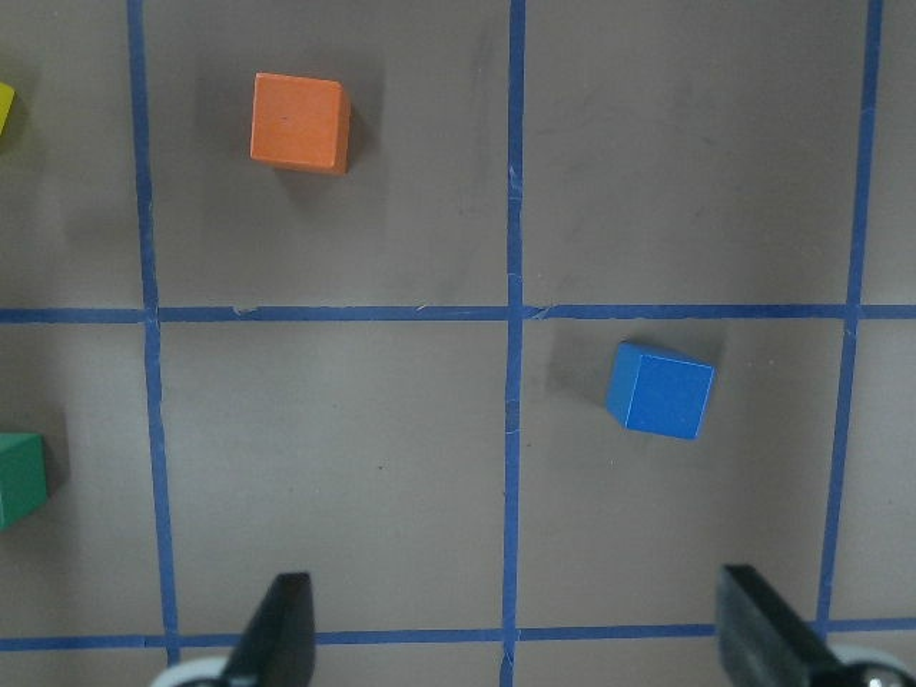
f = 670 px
**Ignore everything else; how wide is the blue block at [660, 387]? Use mm. Leave out the unit.**
64

**How much distance separates the camera from the yellow block at [7, 92]? Use mm. Leave out the unit.**
413

**Depth of the blue block at [660, 387] from the viewer? Use mm. Leave out the unit.**
418

